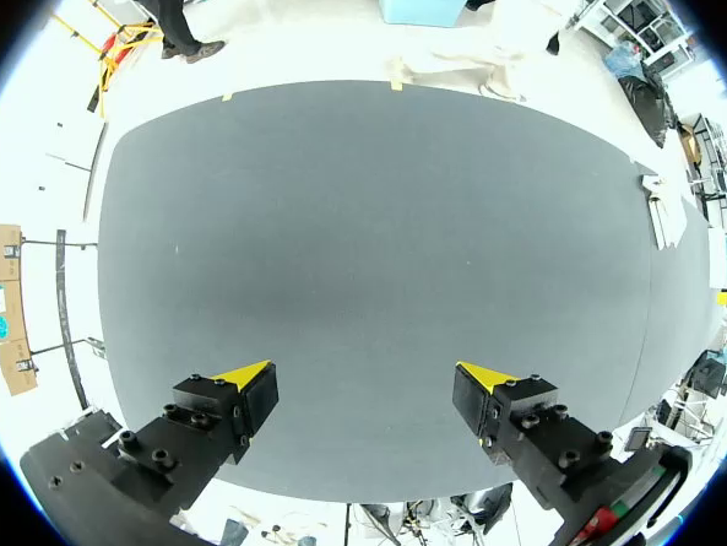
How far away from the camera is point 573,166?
315mm

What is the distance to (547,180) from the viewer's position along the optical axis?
0.32 meters

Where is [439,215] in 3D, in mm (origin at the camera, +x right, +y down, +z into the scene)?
(97, -74, 318)

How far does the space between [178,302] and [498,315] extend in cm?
46.6

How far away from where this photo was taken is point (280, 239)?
320 millimetres

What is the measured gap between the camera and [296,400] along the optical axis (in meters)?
0.32

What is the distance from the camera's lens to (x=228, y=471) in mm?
321

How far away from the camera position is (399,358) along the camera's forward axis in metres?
0.32

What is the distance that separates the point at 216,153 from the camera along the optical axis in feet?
1.05

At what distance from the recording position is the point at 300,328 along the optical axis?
320mm

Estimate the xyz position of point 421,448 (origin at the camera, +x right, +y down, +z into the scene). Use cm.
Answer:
(8.6, 26.2, 31.8)

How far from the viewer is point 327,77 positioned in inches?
12.63

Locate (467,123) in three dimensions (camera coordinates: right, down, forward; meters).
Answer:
(0.154, -0.223, 0.317)

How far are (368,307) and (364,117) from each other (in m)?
0.26

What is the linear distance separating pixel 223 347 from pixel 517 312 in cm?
41.9

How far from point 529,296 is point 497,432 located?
315 millimetres

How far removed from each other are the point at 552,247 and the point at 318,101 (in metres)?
0.41

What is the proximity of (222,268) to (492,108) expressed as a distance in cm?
47.5
